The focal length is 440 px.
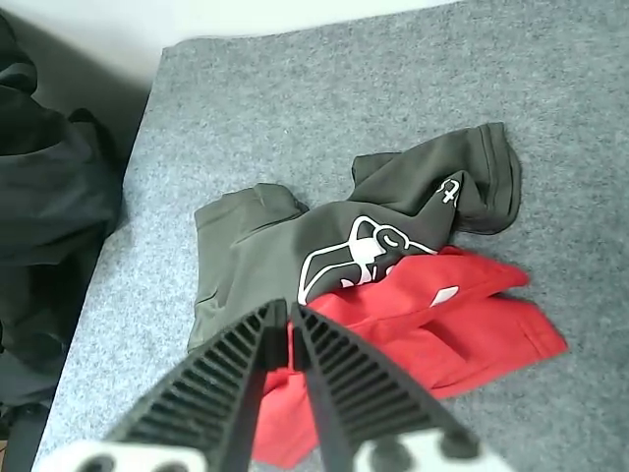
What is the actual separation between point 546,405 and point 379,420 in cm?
26.7

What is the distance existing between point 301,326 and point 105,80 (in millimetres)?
667

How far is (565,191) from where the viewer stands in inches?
13.25

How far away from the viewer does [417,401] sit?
0.09m

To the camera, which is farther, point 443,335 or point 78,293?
point 78,293

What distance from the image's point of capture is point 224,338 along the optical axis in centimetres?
11.5

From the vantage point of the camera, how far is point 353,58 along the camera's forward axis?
454 millimetres

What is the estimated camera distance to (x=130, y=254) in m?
0.48

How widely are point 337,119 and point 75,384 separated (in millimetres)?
371

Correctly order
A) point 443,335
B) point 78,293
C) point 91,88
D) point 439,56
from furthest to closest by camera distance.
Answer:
1. point 91,88
2. point 78,293
3. point 439,56
4. point 443,335

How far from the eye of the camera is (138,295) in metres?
0.45

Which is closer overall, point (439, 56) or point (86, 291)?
point (439, 56)

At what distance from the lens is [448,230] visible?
0.33 m

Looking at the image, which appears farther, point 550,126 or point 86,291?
point 86,291

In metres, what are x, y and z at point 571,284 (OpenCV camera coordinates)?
(0.183, 0.034, 0.315)

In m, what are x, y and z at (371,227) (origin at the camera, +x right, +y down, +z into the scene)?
(0.044, -0.007, 0.330)

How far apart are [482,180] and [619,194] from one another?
9.5 centimetres

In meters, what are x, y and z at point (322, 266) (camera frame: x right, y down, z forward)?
(0.007, 0.021, 0.306)

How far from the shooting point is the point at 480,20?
413 mm

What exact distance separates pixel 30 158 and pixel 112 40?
0.23 metres

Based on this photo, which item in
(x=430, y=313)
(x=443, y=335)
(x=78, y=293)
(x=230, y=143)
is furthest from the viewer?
(x=78, y=293)

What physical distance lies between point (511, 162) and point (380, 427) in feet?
1.05

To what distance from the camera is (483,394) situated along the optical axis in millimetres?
312
